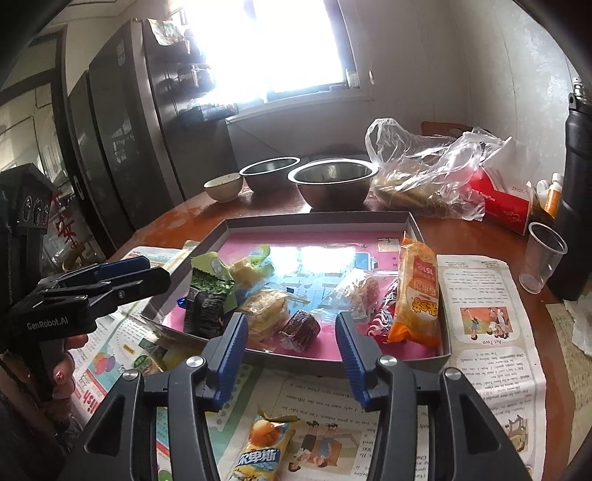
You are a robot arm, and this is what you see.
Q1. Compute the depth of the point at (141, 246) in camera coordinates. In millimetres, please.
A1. Roughly 472 millimetres

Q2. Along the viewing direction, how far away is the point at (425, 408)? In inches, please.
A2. Roughly 4.9 inches

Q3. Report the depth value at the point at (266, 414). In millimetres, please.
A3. Roughly 150 millimetres

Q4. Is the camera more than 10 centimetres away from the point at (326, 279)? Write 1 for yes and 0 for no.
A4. 1

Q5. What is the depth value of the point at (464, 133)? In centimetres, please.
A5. Roughly 17.7 centimetres

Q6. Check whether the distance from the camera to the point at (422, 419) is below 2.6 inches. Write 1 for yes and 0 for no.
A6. 0

